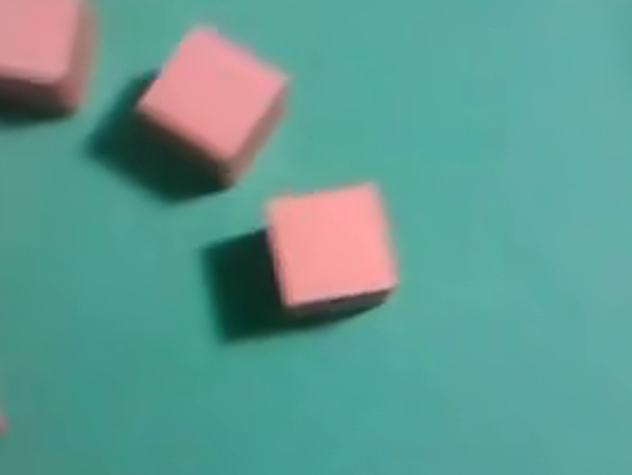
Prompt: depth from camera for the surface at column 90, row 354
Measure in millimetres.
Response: About 332 millimetres

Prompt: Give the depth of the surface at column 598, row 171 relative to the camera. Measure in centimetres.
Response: About 35.7 centimetres

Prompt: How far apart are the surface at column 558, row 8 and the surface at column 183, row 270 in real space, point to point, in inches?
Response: About 5.7 inches

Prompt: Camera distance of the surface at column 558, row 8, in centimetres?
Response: About 37.2 centimetres

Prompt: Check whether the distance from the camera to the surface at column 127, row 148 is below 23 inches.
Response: Yes

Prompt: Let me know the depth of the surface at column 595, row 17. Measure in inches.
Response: About 14.6 inches

